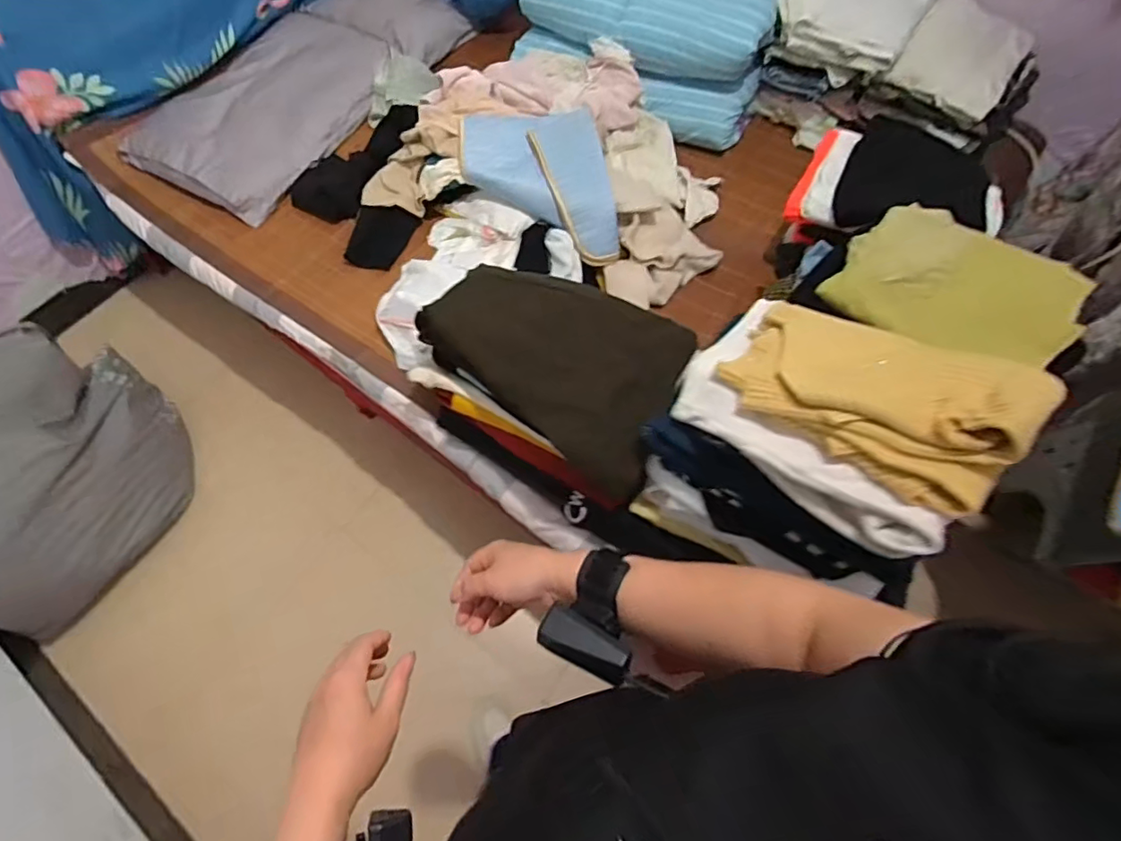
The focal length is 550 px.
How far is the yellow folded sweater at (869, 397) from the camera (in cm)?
59.3
